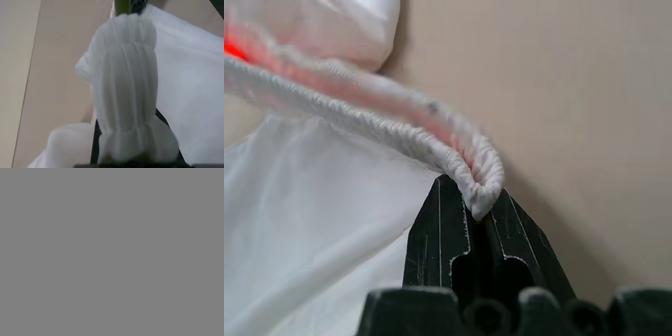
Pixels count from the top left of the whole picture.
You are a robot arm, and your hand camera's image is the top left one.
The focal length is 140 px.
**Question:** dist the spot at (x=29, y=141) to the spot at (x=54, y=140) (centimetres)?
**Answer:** The straight-line distance between the spot at (x=29, y=141) and the spot at (x=54, y=140) is 8.2 cm.

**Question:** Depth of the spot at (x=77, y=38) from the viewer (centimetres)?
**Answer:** The spot at (x=77, y=38) sits 28.3 cm from the camera.

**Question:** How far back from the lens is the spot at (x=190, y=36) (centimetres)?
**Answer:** The camera sees the spot at (x=190, y=36) at a depth of 20.5 cm.

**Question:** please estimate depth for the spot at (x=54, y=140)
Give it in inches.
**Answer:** The spot at (x=54, y=140) lies at roughly 6.5 in from the camera.

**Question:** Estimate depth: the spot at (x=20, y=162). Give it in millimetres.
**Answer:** The spot at (x=20, y=162) is at a depth of 206 mm.

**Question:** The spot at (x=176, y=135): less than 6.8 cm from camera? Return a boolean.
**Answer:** False

